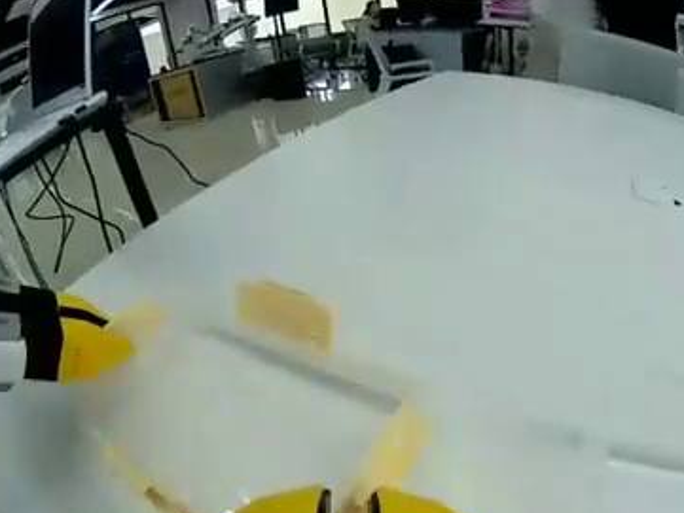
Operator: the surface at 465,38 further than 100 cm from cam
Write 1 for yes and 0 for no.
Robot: 1
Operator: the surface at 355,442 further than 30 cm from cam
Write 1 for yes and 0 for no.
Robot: 0
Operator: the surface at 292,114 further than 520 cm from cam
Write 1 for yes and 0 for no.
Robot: 0
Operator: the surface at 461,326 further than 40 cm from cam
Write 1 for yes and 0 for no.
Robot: 0
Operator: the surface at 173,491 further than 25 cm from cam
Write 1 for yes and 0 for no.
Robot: 0
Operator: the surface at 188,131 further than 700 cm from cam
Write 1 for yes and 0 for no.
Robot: 0
